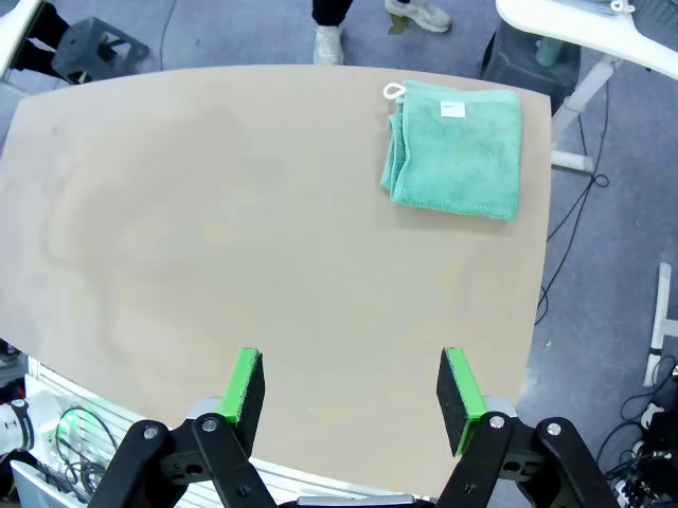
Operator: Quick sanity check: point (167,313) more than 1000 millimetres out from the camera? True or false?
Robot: false
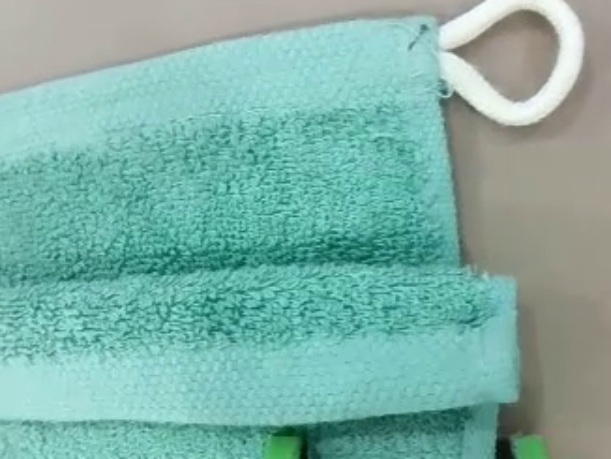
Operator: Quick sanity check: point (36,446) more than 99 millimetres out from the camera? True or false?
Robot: true
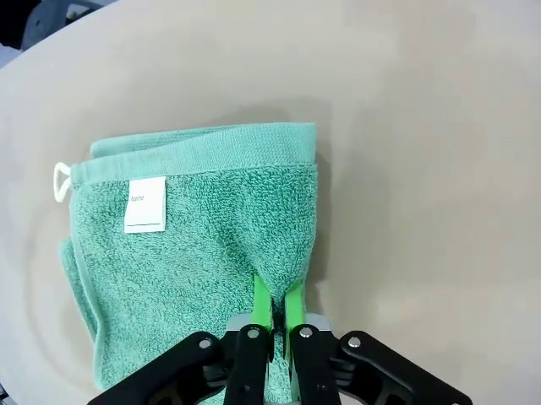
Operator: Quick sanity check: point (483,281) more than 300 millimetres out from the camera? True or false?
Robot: false
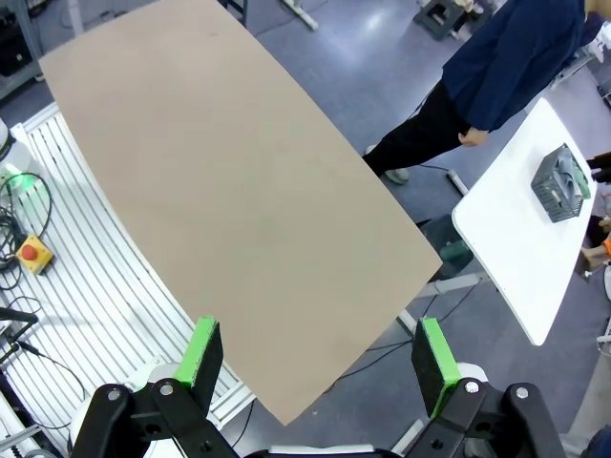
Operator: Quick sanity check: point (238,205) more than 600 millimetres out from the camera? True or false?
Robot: true
